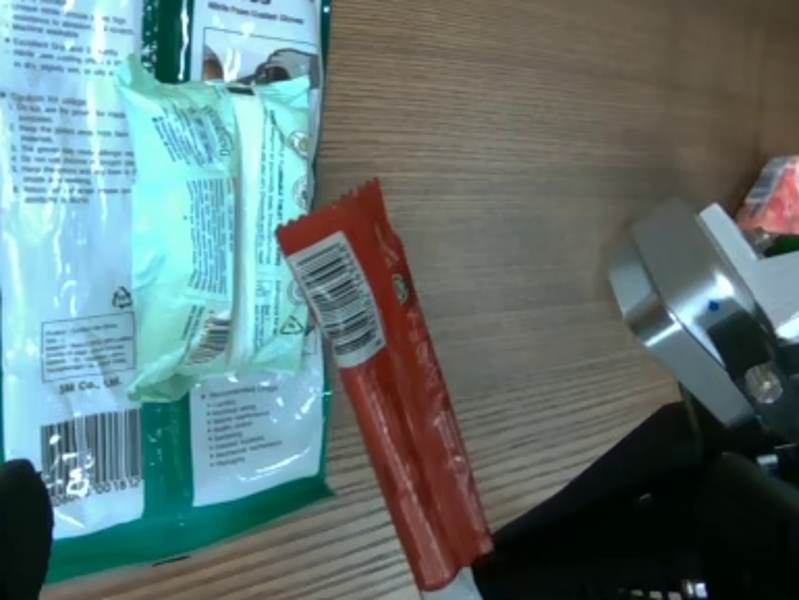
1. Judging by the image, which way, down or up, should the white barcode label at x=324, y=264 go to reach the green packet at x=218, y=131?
Up.
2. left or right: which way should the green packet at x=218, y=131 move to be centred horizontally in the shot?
Right.
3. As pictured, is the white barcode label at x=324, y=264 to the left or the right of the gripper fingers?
Left.
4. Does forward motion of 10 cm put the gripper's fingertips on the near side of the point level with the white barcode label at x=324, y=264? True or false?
False.
